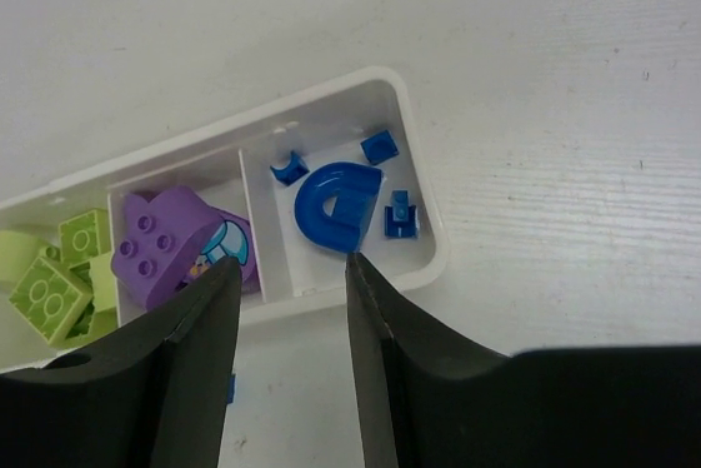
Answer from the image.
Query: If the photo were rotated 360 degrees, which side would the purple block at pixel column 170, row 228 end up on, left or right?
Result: left
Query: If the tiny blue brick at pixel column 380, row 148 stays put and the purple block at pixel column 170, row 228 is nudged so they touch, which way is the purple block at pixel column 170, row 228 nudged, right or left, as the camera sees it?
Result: right
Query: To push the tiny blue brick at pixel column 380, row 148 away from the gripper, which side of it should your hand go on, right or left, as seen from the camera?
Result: left
